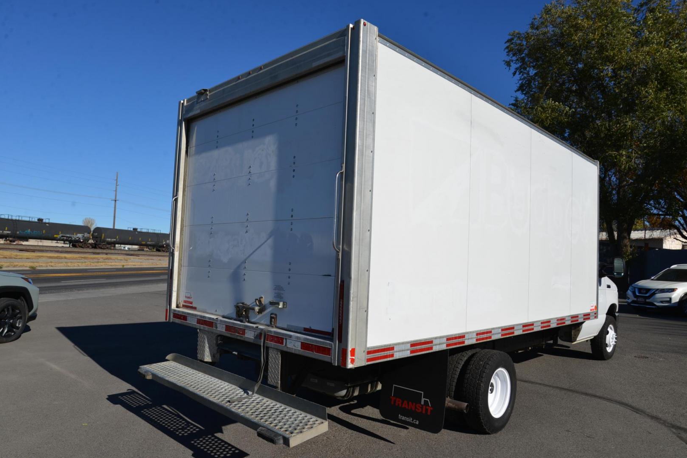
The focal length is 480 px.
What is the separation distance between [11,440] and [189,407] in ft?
5.25

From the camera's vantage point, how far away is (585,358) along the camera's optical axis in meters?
8.74

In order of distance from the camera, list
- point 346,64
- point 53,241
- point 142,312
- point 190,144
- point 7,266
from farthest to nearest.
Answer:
point 53,241
point 7,266
point 142,312
point 190,144
point 346,64

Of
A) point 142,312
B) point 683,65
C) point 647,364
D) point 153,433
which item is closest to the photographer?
point 153,433

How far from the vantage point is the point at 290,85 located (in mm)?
4376

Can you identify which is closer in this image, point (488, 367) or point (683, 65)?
point (488, 367)

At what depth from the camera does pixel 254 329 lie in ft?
14.0

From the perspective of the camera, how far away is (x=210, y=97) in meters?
5.24

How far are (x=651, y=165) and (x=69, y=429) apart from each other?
70.7ft

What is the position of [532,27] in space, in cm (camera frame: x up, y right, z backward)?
(911, 856, -2163)

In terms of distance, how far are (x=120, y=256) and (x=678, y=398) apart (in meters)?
42.9

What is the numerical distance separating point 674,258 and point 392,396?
26.5 m

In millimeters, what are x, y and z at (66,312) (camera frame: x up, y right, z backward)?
(-2081, -6908, -11929)

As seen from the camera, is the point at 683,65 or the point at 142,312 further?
the point at 683,65

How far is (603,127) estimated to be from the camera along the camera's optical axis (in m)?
19.1

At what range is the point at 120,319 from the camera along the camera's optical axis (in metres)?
11.4

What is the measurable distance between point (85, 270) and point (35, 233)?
33.3 meters

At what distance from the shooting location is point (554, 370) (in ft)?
25.3

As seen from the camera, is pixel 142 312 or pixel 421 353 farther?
pixel 142 312

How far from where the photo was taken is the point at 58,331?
948 centimetres

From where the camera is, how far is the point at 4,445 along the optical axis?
4.08m

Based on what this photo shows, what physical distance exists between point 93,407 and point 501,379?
4.34 metres

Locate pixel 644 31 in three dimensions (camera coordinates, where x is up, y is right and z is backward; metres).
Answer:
(8.71, 13.22, -21.03)
